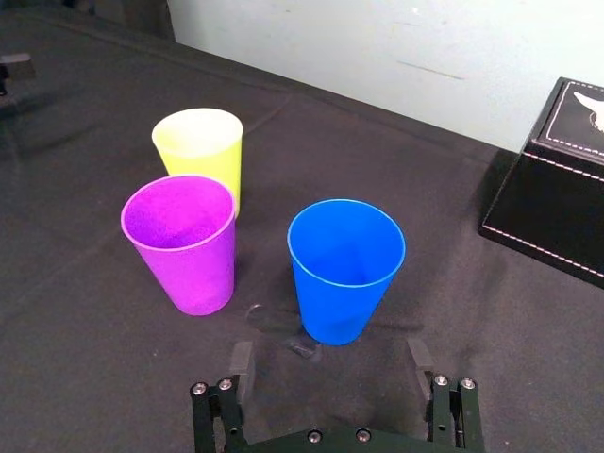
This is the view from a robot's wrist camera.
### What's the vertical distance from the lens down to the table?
23.0 cm

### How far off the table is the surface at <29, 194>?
0.0 cm

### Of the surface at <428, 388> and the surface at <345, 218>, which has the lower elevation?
the surface at <345, 218>

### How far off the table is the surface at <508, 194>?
4.8 cm

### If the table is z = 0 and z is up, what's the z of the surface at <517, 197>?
5.0 cm

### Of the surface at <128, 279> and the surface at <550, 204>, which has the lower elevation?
the surface at <128, 279>

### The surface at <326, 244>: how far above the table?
4.8 cm

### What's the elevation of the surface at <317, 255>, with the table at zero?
3.9 cm

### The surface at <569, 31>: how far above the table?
5.8 cm

